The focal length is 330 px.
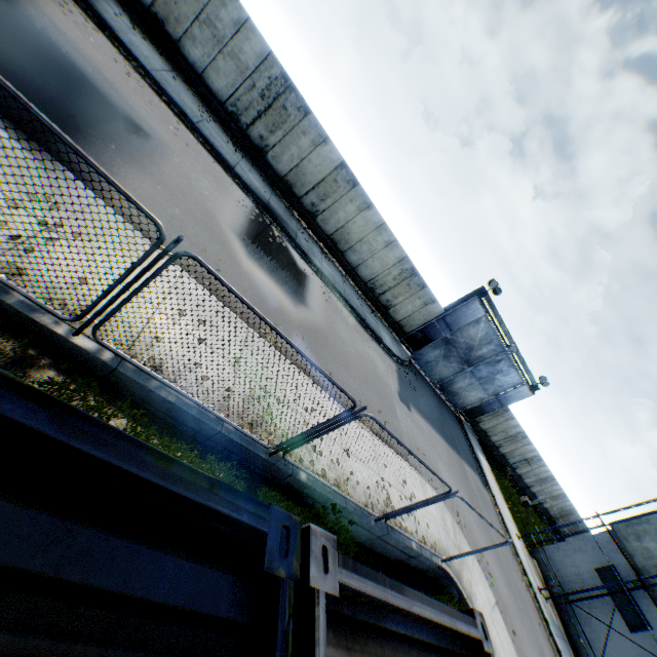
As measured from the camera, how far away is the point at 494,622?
10961 mm

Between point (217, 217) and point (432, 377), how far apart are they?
64.1 feet

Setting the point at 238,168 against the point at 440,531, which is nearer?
the point at 440,531

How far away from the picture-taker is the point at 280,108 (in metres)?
14.1

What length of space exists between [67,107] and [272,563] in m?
9.50

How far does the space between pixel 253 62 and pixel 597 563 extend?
3237 cm

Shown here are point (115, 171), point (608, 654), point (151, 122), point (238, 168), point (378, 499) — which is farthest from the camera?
point (608, 654)

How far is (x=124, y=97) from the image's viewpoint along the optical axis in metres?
9.12

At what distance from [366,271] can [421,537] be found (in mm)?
13238

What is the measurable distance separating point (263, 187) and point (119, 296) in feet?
39.8

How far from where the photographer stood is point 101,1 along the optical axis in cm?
1059

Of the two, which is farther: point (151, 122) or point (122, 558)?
point (151, 122)

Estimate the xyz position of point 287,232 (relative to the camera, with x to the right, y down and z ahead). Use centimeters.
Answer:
(-177, -420, 1436)

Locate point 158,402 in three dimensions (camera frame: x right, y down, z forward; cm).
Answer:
(-264, 116, 511)

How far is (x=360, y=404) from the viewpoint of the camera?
11641 millimetres

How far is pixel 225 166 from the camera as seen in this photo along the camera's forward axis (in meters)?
12.7

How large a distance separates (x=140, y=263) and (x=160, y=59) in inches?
525

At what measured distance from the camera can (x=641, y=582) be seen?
54.9 feet

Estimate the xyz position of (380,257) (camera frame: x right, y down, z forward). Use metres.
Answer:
(2.91, -4.00, 18.44)

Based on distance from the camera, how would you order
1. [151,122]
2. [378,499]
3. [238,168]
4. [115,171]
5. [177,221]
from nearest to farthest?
[115,171], [177,221], [378,499], [151,122], [238,168]

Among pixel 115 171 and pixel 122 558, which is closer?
pixel 122 558

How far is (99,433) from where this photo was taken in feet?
3.92

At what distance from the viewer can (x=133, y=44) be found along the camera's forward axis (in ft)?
36.0
